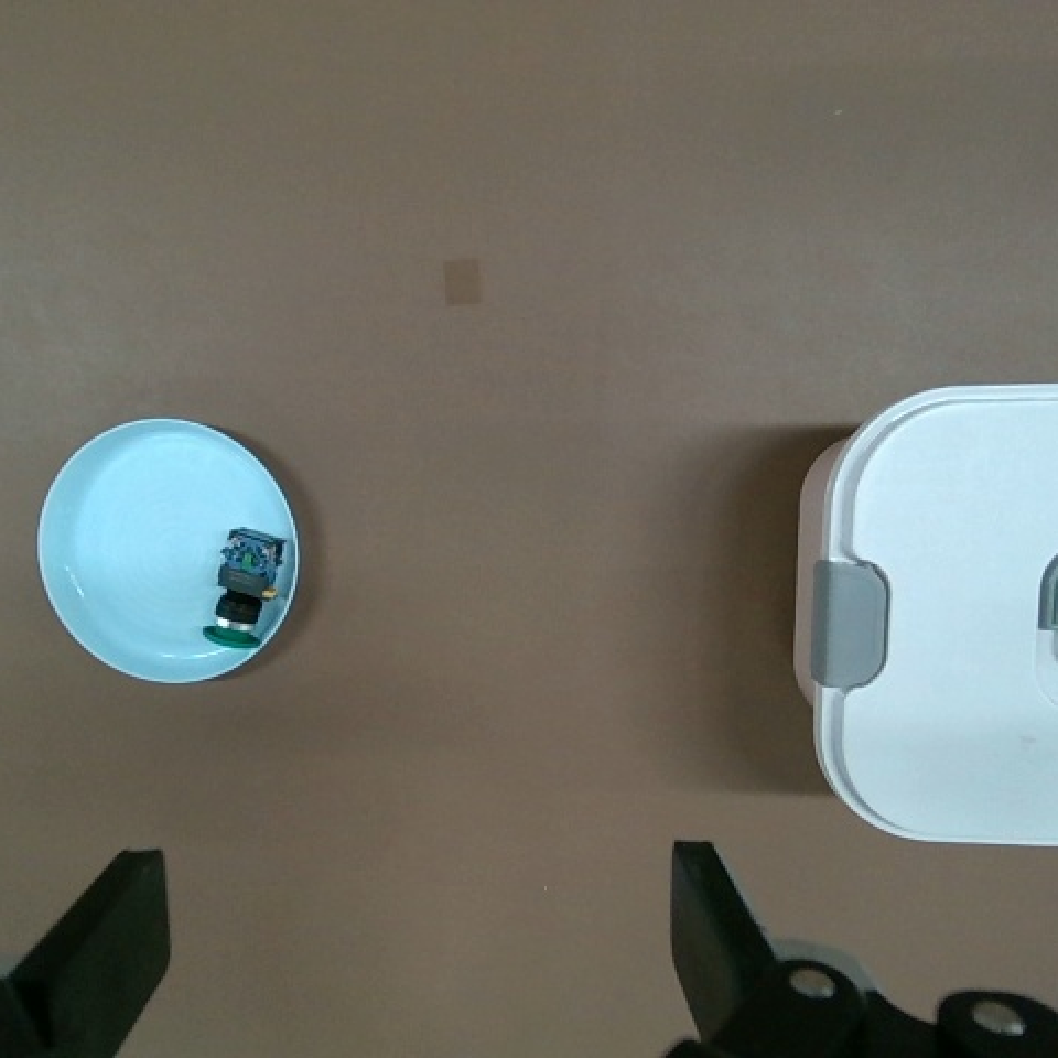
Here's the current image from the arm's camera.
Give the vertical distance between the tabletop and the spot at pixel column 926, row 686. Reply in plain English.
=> The spot at pixel column 926, row 686 is 155 mm above the tabletop.
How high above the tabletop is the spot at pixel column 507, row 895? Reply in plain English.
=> Relative to the tabletop, the height of the spot at pixel column 507, row 895 is 0 mm.
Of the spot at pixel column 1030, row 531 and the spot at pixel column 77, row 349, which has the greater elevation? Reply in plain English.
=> The one that's higher is the spot at pixel column 1030, row 531.
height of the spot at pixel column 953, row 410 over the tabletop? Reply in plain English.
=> Measured up from the tabletop, the spot at pixel column 953, row 410 is at 154 mm.
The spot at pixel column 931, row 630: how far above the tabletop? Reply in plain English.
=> Relative to the tabletop, the height of the spot at pixel column 931, row 630 is 155 mm.
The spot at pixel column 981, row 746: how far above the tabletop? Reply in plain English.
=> Relative to the tabletop, the height of the spot at pixel column 981, row 746 is 154 mm.
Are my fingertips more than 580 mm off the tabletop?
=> no
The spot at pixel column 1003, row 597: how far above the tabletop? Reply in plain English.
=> Relative to the tabletop, the height of the spot at pixel column 1003, row 597 is 154 mm.
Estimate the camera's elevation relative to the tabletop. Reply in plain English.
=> The lens's height over the tabletop is 587 mm.
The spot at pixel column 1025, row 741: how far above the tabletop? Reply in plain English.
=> The spot at pixel column 1025, row 741 is 154 mm above the tabletop.
